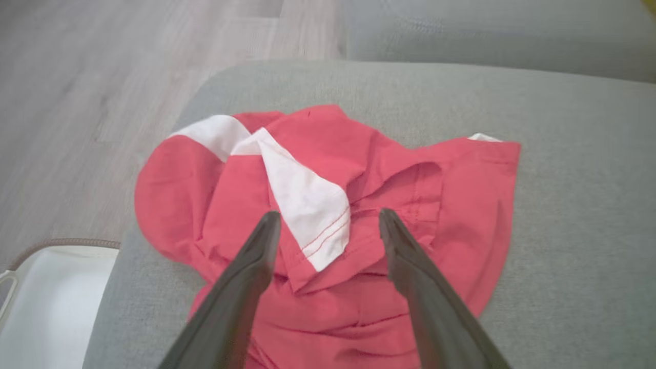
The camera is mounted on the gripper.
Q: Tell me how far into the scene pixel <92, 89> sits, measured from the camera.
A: Pixel <92, 89> sits about 83.9 cm away.
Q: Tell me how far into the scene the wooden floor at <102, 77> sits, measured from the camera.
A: The wooden floor at <102, 77> sits about 86.5 cm away.
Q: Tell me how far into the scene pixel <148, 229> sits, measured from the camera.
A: Pixel <148, 229> sits about 16.9 cm away.
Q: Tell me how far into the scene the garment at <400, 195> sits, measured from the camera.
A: The garment at <400, 195> sits about 17.6 cm away.
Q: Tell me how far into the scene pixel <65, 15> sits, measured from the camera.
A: Pixel <65, 15> sits about 109.6 cm away.
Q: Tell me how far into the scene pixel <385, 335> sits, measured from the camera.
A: Pixel <385, 335> sits about 13.3 cm away.
